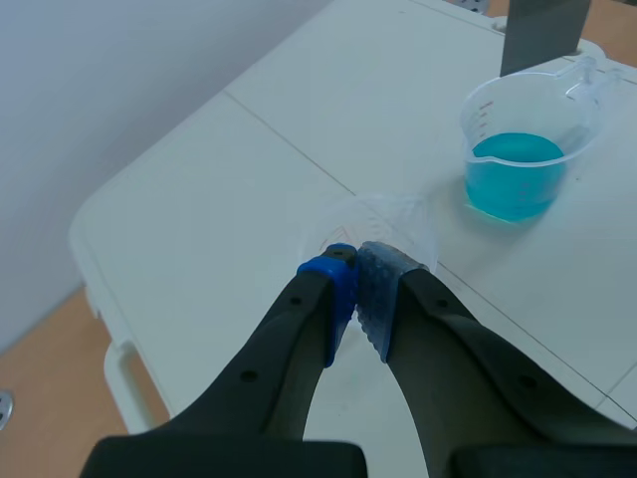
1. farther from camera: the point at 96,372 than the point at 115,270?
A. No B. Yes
B
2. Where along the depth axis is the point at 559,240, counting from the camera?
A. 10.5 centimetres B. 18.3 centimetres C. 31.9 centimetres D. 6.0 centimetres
C
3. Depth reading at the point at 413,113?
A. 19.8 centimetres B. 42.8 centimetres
B
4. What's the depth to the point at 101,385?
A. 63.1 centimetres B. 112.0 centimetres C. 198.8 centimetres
A
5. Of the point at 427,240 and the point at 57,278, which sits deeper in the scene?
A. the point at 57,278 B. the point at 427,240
A
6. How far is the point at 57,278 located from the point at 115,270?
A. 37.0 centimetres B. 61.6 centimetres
A
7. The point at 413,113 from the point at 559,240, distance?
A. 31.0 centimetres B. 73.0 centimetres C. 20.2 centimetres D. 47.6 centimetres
C
